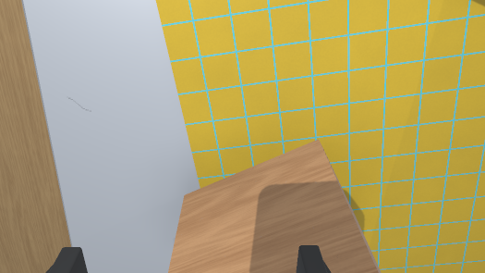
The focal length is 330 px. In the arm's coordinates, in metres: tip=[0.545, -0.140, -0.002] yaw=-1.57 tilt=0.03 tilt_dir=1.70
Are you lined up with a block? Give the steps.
Block: at (261, 242)
Where the gripper would land: (211, 122)
Gap right in the picture ≈ 0.024 m
Gap up in the picture ≈ -0.027 m
Picture right, in the arm's axes = (cos(yaw), sin(yaw)) = (cos(-1.57), sin(-1.57)) = (0.001, -1.000)
Picture up, in the arm's axes = (-sin(yaw), cos(yaw)) = (1.000, 0.001)
Move = gap right × picture right + gap up × picture up = 0.024 × (0.001, -1.000) + (-0.027) × (1.000, 0.001) = (-0.027, -0.024) m
Goal = tip + move = (0.545, -0.140) + (-0.027, -0.024) = (0.518, -0.164) m
Distance to move = √((-0.027)² + (-0.024)²) = 0.036 m
Lined up (within 0.02 m)? 0.036 ≥ 0.02, so no
